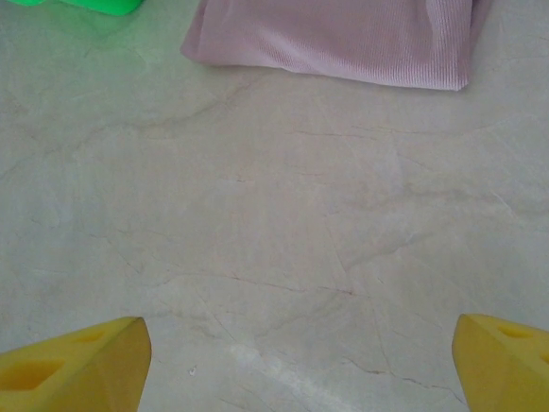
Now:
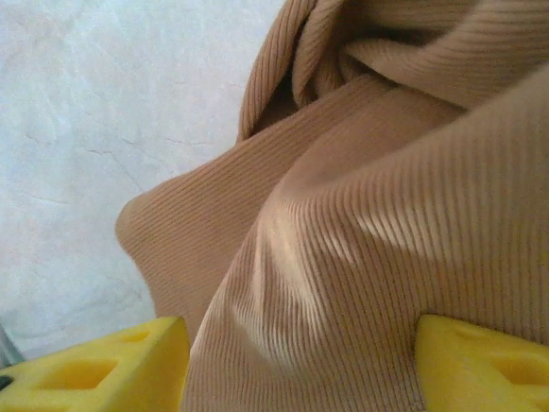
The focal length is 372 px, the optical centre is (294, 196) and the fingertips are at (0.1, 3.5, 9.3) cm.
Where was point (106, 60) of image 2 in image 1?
[106, 173]
